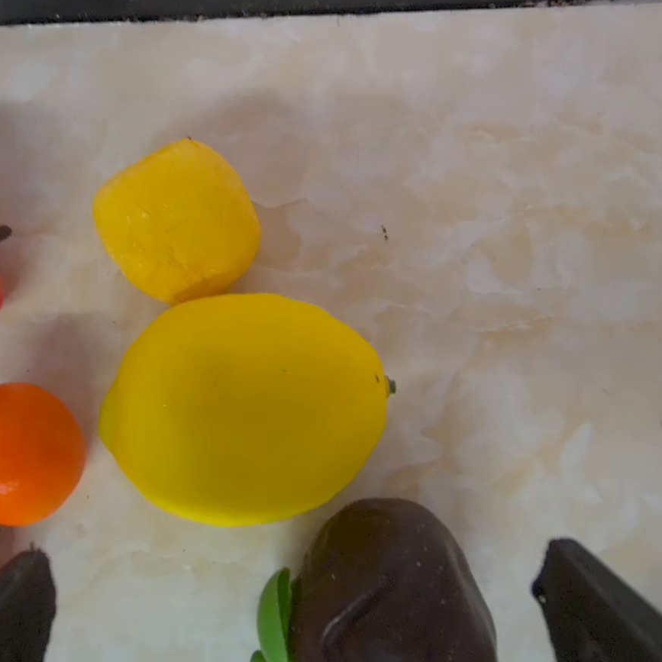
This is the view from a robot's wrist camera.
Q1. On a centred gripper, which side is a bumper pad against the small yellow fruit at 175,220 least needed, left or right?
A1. right

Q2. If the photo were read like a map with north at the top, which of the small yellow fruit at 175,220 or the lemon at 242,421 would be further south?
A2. the lemon

